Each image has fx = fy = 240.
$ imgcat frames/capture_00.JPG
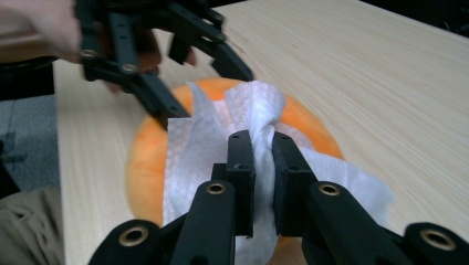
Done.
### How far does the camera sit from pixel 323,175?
9.6 cm

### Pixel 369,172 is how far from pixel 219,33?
17.6 cm

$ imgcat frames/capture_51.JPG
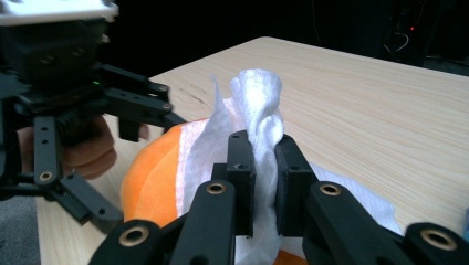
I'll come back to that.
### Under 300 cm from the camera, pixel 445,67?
Yep

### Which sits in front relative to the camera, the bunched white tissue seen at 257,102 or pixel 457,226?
The bunched white tissue seen at 257,102

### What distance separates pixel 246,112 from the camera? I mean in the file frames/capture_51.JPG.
10.0 cm

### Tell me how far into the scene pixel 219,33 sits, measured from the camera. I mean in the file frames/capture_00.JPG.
18.2 cm

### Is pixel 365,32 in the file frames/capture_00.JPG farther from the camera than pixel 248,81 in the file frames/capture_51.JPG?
Yep

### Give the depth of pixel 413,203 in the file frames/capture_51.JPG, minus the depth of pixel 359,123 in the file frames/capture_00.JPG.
-3.8 cm

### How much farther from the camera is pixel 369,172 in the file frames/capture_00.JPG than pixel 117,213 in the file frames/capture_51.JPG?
9.6 cm

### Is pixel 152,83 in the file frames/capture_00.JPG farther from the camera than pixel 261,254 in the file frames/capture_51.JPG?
Yep

